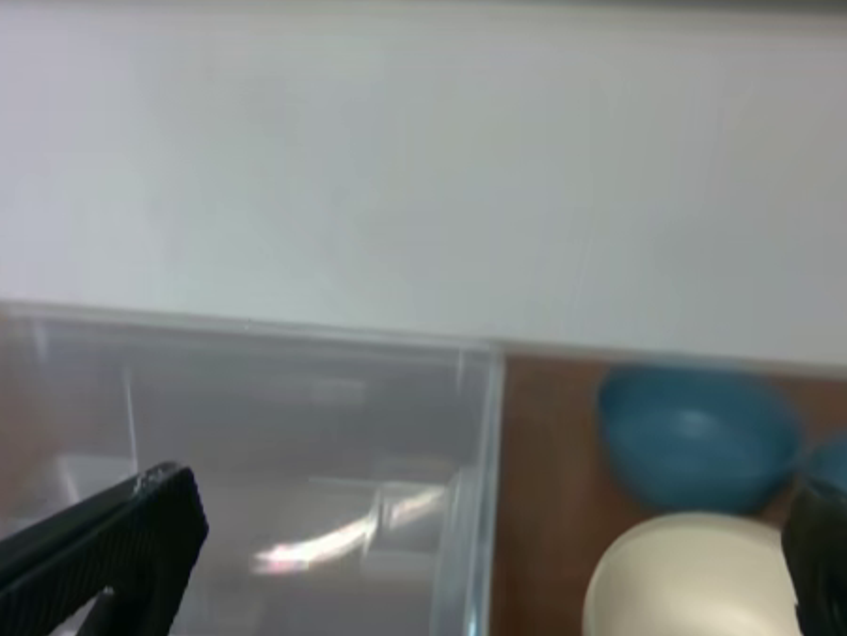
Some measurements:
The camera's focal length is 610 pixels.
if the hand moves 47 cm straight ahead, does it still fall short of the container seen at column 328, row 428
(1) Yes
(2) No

2

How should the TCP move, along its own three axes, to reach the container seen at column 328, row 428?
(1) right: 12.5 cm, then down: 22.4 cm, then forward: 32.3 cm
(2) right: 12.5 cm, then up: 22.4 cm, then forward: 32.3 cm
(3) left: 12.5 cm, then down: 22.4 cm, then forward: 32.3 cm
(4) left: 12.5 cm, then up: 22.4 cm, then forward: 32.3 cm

3

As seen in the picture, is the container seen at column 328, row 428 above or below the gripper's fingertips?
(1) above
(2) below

1

